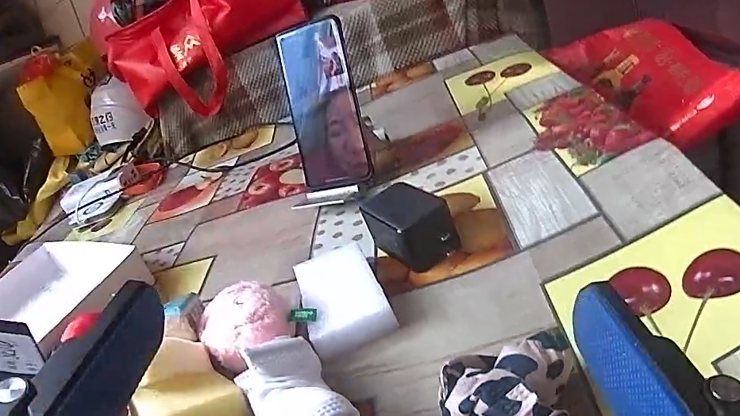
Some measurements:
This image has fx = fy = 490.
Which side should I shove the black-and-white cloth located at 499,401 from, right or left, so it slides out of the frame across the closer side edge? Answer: left
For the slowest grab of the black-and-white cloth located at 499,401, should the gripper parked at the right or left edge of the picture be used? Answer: left
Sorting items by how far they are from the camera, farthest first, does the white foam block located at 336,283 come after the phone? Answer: yes
